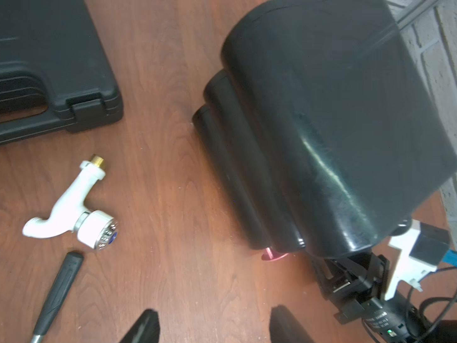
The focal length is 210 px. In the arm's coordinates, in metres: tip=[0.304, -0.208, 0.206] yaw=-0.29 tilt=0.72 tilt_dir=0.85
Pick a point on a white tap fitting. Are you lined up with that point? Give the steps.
White tap fitting: at (66, 202)
Spot straight below the gripper: (165, 260)
Gap right in the image ≈ -0.113 m
Gap up in the image ≈ 0.067 m
Image right, in the arm's axes = (cos(yaw), sin(yaw)) = (cos(-0.29), sin(-0.29)) = (0.958, -0.286)
Image up, in the arm's axes = (-sin(yaw), cos(yaw)) = (0.286, 0.958)
Move = gap right · image right + gap up · image up = -0.113 · (0.958, -0.286) + 0.067 · (0.286, 0.958) = (-0.089, 0.097) m
New position = tip + move = (0.304, -0.208) + (-0.089, 0.097) = (0.215, -0.111) m
Length of the move = √((-0.089)² + 0.097²) = 0.132 m
Lined up (within 0.02 m)? 0.132 ≥ 0.02, so no
